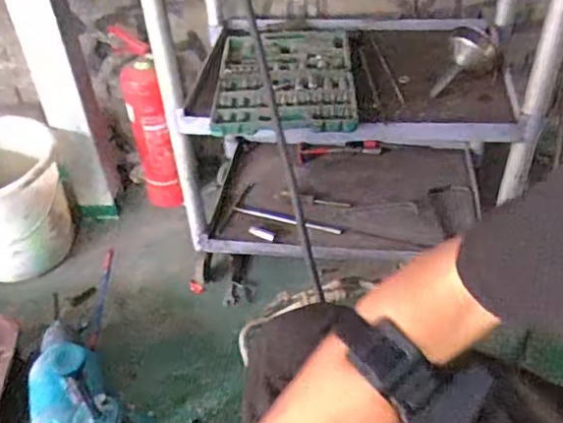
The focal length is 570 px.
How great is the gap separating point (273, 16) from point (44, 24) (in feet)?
1.982

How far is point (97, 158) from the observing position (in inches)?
57.13

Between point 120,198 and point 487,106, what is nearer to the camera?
point 487,106

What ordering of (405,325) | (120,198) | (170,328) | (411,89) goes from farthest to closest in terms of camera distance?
(120,198), (170,328), (411,89), (405,325)

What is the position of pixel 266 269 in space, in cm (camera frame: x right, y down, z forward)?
(-3.6, 13.8, 138.1)

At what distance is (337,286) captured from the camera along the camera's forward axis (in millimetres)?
1230

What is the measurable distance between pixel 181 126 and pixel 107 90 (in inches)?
22.29

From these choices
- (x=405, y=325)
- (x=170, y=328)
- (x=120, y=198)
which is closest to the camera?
(x=405, y=325)

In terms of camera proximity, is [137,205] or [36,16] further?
[137,205]

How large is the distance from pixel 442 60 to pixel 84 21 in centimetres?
86.1

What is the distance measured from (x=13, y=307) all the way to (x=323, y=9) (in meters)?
1.089

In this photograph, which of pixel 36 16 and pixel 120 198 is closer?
pixel 36 16

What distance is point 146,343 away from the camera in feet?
4.198

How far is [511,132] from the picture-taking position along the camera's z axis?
109.0 cm

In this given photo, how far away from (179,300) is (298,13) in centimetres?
81.3

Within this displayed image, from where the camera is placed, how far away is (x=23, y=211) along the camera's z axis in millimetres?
1304

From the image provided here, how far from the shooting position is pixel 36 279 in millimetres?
1420

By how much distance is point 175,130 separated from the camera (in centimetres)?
115.5

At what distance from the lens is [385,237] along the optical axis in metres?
1.363

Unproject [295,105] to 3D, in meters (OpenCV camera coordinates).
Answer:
(0.027, -0.206, 1.121)

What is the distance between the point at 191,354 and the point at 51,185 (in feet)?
1.642

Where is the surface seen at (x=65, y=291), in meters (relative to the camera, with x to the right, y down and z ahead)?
(-0.527, 0.195, 1.390)

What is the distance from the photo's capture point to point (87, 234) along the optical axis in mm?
1524
